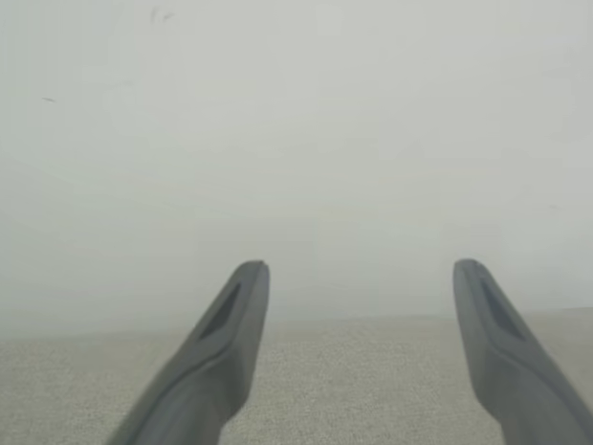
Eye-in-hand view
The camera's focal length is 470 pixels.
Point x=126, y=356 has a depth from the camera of 38.5 cm.
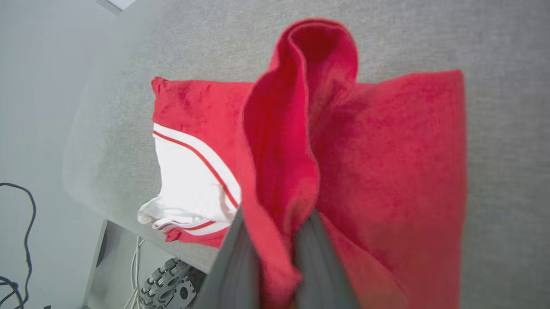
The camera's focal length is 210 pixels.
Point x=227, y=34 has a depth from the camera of 24.7 cm.
